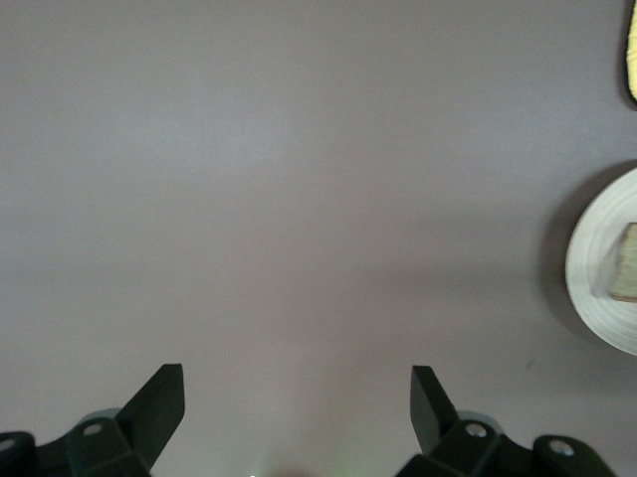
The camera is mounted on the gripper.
Prompt: Distance of pixel 213,239 relative to pixel 59,422 (centimeters)? Digits only.
Response: 44.9

Prompt: Distance of pixel 93,44 relative to pixel 106,413 (centimeters)? Digits only.
Response: 60.9

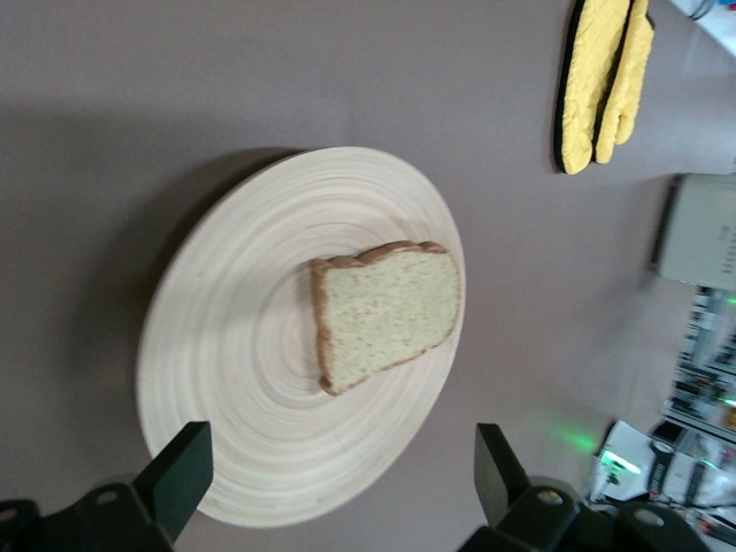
Prompt: Distance of pixel 186,281 relative to pixel 105,84 (centimeters)? Digits only.
Response: 11.4

Prompt: Distance of pixel 384,93 relative to pixel 561,346 (centimeters)? Digits only.
Response: 58.6

